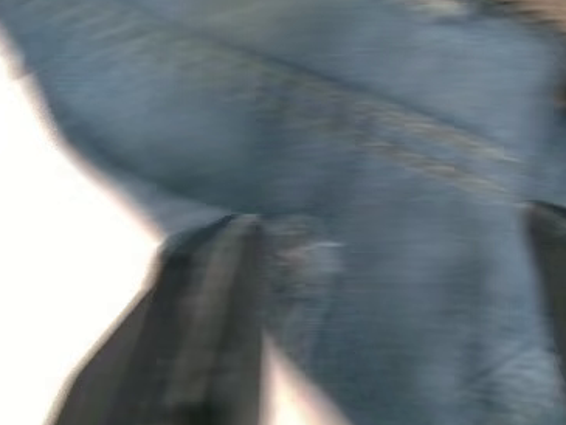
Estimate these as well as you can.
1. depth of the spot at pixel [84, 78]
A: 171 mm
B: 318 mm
A
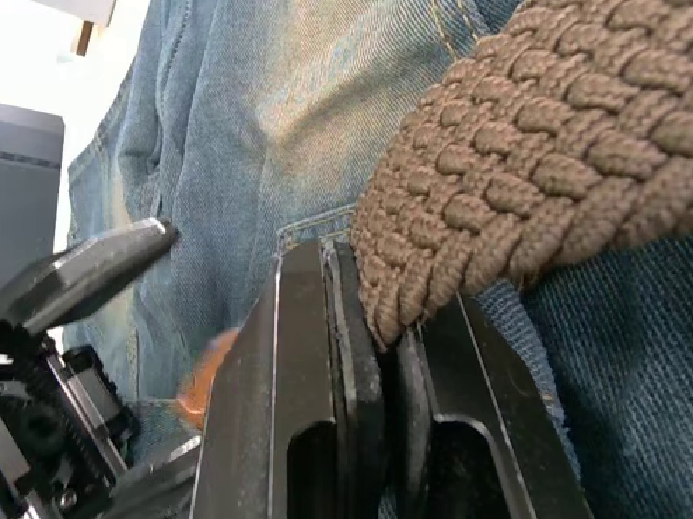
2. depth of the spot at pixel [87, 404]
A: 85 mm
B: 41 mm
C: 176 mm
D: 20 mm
C
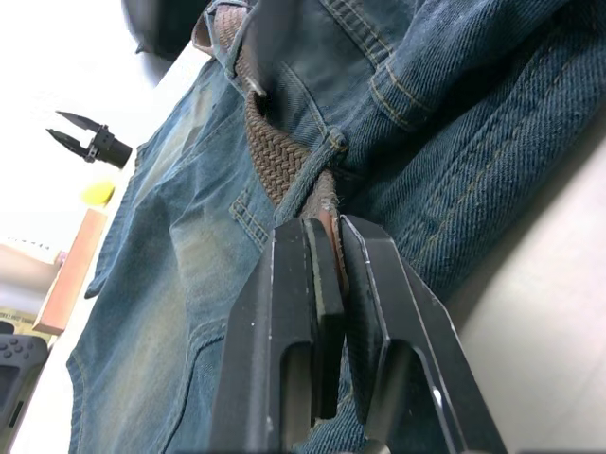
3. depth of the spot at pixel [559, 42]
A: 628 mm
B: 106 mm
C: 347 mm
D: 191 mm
B
